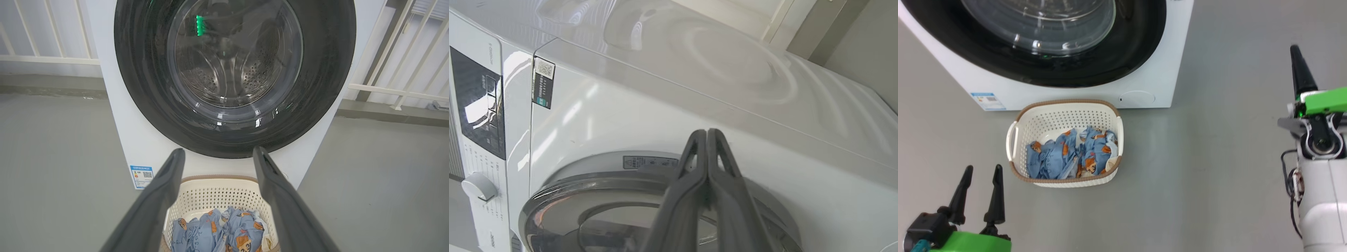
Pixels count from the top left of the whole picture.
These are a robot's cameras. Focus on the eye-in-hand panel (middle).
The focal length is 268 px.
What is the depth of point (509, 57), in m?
0.290
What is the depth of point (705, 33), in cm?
51.7
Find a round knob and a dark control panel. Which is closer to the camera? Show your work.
Round knob: pixel (480, 186), depth: about 42.3 cm
Dark control panel: pixel (482, 103), depth: about 34.0 cm
Compare the depths: 34.0 < 42.3
Closer: dark control panel
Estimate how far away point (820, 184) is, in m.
0.328
